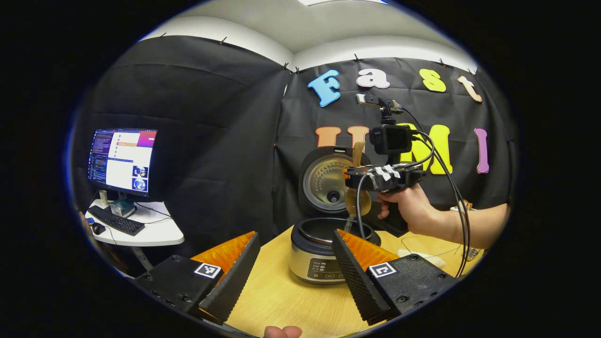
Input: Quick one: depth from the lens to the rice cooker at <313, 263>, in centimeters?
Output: About 23.2 cm.
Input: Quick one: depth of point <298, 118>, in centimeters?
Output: About 95.0 cm.
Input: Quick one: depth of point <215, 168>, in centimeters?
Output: About 70.9 cm.
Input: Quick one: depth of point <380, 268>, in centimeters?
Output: About 6.1 cm.
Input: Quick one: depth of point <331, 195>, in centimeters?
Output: About 45.2 cm.
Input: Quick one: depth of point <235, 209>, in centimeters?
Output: About 77.8 cm.
